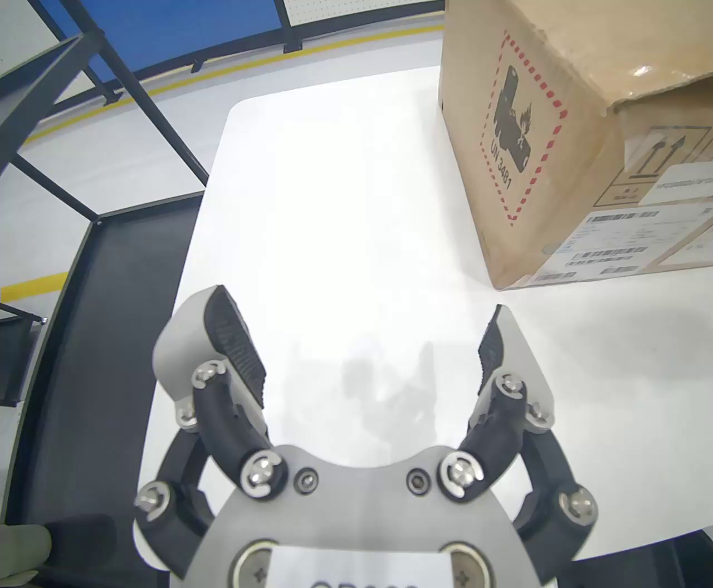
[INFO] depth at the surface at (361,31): 1778 millimetres
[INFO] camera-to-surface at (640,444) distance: 169 millimetres
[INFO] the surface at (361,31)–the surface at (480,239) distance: 2367 millimetres
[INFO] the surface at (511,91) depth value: 163 millimetres
